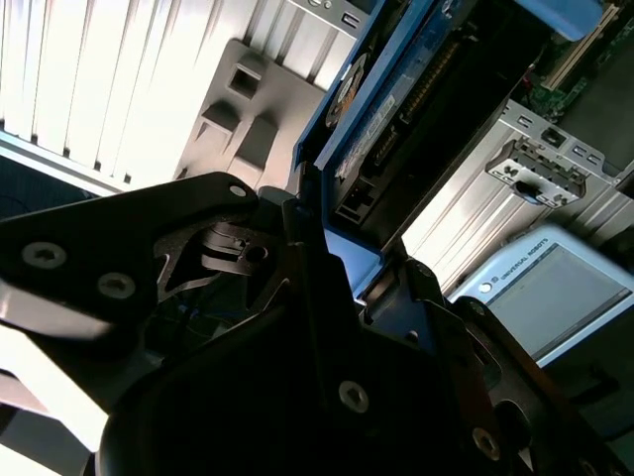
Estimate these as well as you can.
**Quick one: depth of the disk at (411, 93)?
(a) 11.6 centimeters
(b) 5.3 centimeters**
(a)

**What distance separates point (497, 74) from point (489, 321)?
(a) 4.3 centimeters
(b) 11.5 centimeters
(c) 7.1 centimeters**
(c)

**Is point (43, 200) or is point (104, 403) the farther one from the camera?
(a) point (104, 403)
(b) point (43, 200)**
(b)

**Which of point (473, 385) and point (497, 74) is the camera farther from?
(a) point (473, 385)
(b) point (497, 74)**
(b)

**Estimate how far the disk at (411, 93) lies from point (310, 75) in the physical scene.
(a) 35.2 centimeters
(b) 138.1 centimeters
(c) 55.5 centimeters
(d) 87.6 centimeters**
(a)

